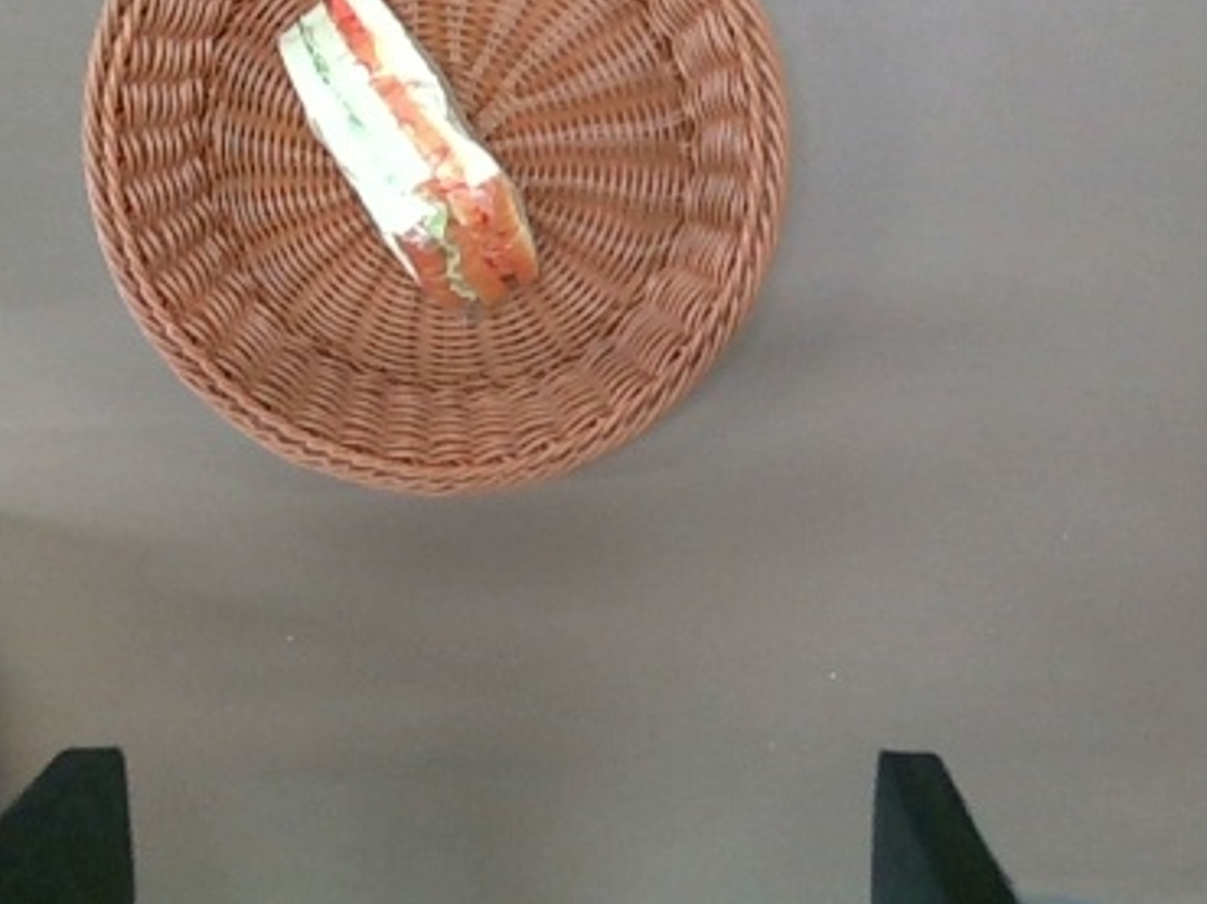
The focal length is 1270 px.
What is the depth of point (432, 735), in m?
0.653
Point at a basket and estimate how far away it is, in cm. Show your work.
Location: (585, 14)
Opposite edges: (86, 137), (784, 137)
Apparent size = 784 − 86 = 698 px
Physical size ≈ 29.1 cm
Distance = focal length × physical size ÷ apparent size = 1270 × 29.1 ÷ 698 = 52.9 cm
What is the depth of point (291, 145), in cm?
56.2
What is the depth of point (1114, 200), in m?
0.578
